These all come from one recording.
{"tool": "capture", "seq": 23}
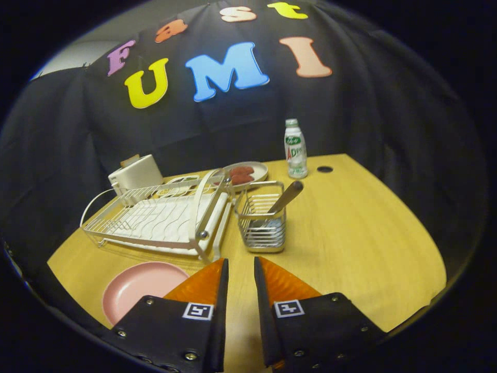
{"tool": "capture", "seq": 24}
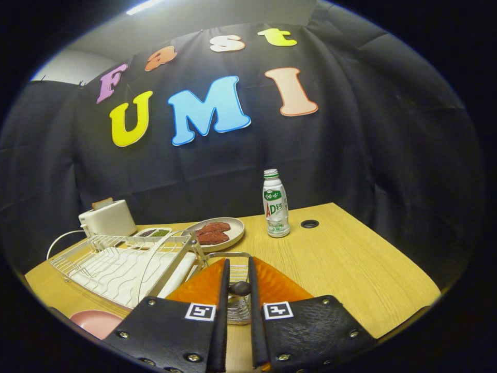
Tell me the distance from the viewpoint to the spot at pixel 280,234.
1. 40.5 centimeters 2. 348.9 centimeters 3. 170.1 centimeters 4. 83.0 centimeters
1. 40.5 centimeters
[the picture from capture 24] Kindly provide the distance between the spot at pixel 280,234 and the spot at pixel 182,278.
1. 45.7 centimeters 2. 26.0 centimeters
2. 26.0 centimeters
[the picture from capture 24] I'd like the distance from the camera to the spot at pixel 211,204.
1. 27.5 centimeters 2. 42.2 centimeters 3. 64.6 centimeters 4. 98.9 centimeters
3. 64.6 centimeters
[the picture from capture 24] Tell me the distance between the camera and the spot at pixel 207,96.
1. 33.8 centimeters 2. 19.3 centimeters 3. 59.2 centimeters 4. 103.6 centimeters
3. 59.2 centimeters
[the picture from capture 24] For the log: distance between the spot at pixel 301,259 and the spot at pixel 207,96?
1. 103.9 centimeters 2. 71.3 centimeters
2. 71.3 centimeters
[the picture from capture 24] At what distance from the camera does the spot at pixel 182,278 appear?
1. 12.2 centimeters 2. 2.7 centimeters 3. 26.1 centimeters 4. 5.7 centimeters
3. 26.1 centimeters
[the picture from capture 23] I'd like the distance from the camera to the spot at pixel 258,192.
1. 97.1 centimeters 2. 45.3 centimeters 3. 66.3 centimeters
2. 45.3 centimeters
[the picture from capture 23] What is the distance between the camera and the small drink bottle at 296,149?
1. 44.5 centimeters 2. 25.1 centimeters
1. 44.5 centimeters
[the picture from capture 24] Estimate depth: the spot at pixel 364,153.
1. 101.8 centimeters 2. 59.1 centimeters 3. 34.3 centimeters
2. 59.1 centimeters
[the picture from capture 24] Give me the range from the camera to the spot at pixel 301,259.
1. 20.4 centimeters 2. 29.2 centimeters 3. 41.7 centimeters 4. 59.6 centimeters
2. 29.2 centimeters
